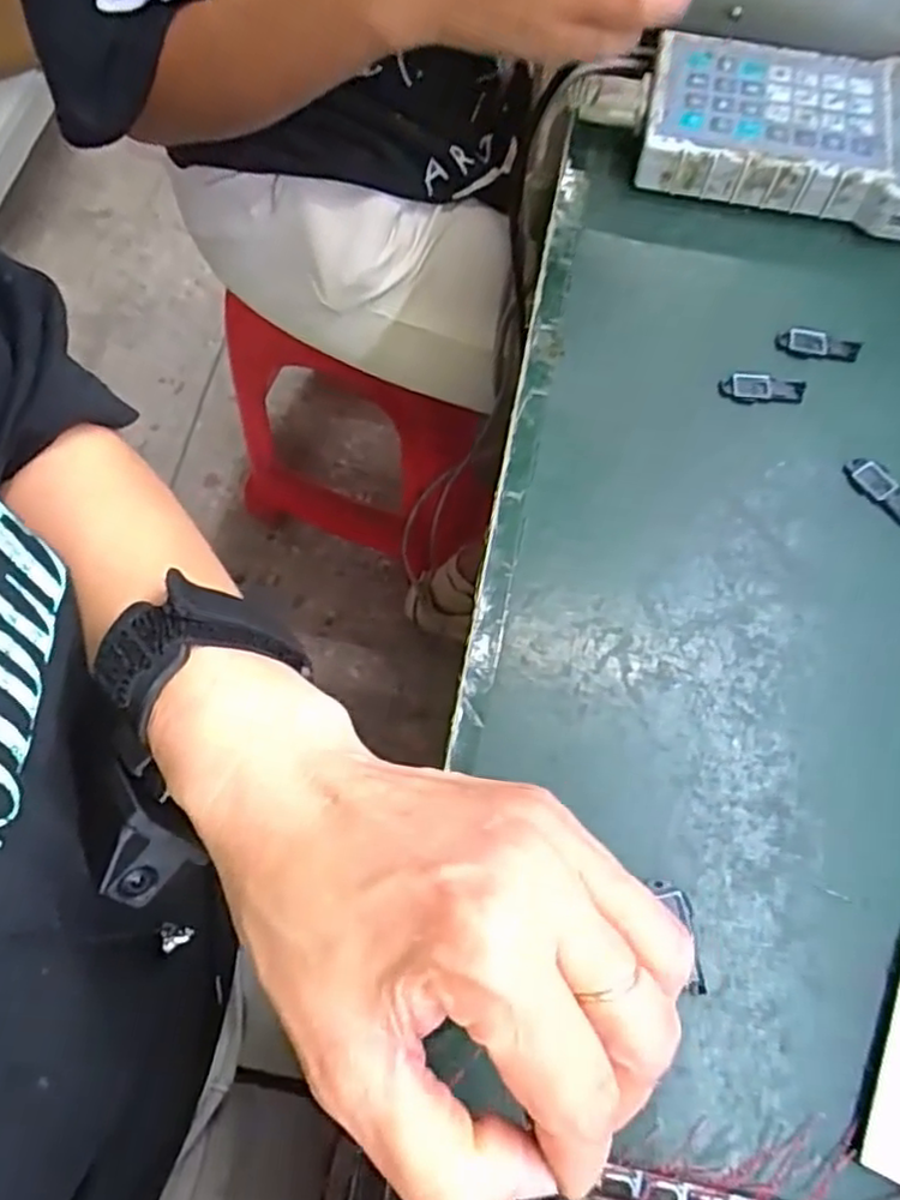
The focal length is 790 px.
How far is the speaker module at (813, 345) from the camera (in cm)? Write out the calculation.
Edge pixels: (774, 338), (859, 353)
Real size ~ 4.3 cm
Size in the image = sqrt((859 - 774)**2 + (353 - 338)**2) = 86 px
Depth = focal length * real size / size in the image = 790 * 4.3 / 86 = 39.5 cm
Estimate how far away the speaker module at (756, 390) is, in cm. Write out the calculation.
Edge pixels: (717, 388), (805, 388)
Real size ~ 4.3 cm
Size in the image = 805 - 717 = 88 px
Depth = focal length * real size / size in the image = 790 * 4.3 / 88 = 38.6 cm
